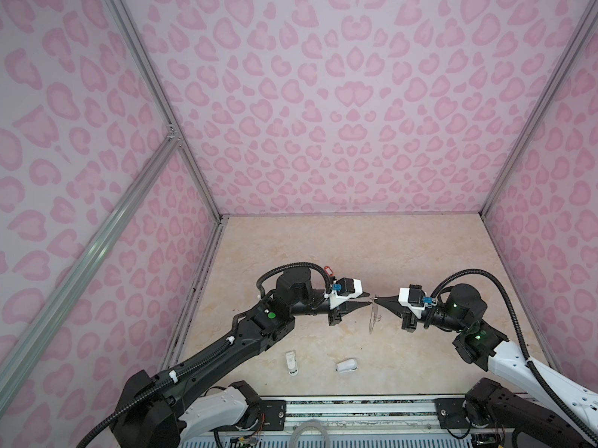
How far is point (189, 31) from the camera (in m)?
0.753
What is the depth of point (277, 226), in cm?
119.9
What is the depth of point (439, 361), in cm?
84.2
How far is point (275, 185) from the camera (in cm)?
114.3
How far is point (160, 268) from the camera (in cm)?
89.6
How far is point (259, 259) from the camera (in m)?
1.082
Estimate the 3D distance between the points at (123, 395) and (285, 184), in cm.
86.2
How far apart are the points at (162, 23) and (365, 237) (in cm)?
90.7
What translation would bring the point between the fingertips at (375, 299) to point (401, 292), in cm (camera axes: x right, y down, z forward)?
4.2, -3.6, -9.7
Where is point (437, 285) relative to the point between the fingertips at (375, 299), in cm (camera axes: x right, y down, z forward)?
10.8, -5.4, -11.9
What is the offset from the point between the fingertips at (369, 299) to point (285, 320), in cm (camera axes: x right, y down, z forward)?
-18.1, 1.9, -10.9
